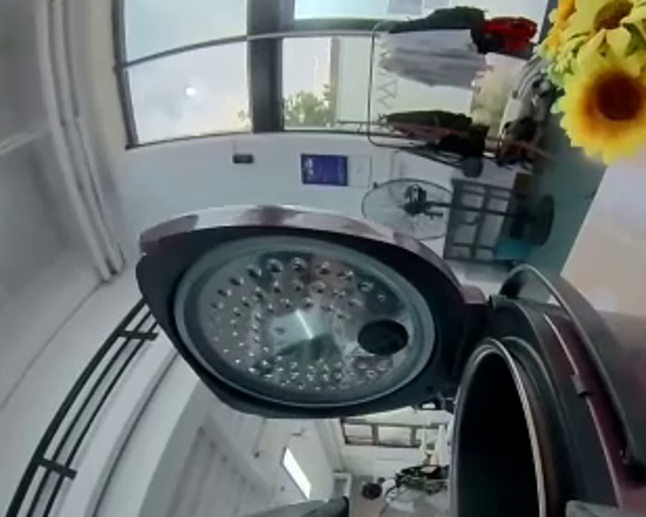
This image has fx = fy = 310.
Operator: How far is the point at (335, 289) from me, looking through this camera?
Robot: approximately 258 millimetres
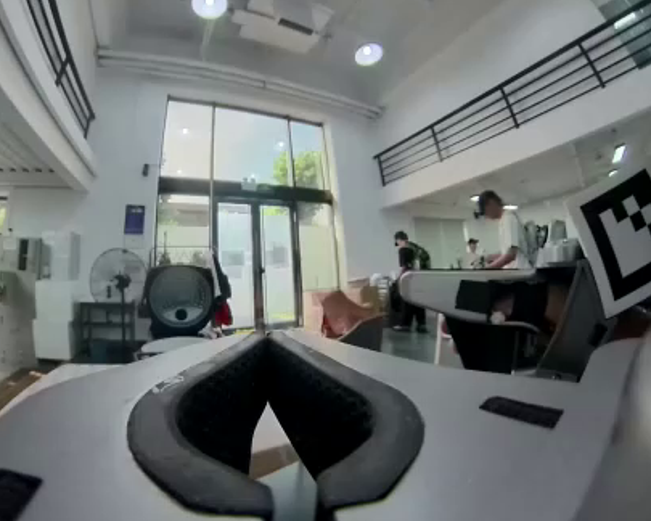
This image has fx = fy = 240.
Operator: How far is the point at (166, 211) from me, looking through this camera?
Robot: approximately 3279 millimetres
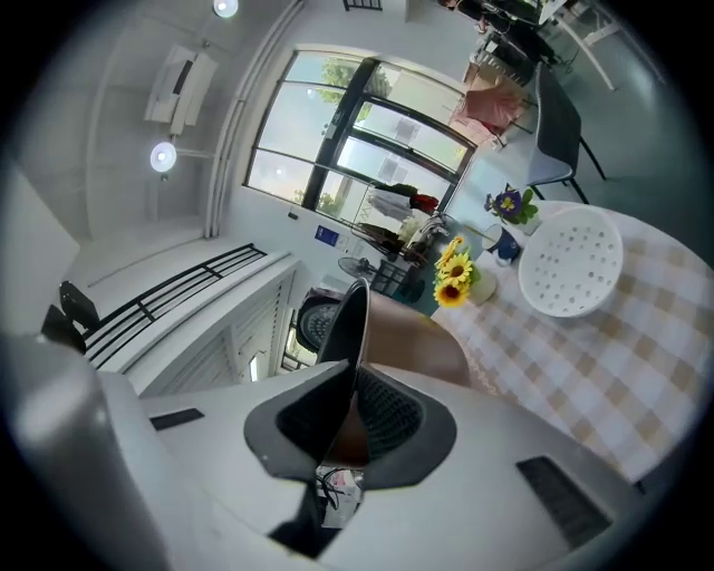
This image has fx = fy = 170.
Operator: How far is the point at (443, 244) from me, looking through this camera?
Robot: approximately 2473 millimetres
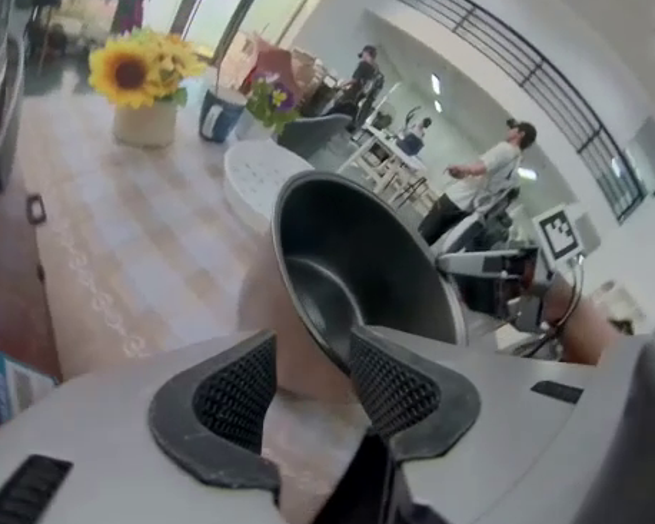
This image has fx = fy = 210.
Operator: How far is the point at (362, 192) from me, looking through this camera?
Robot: approximately 252 millimetres
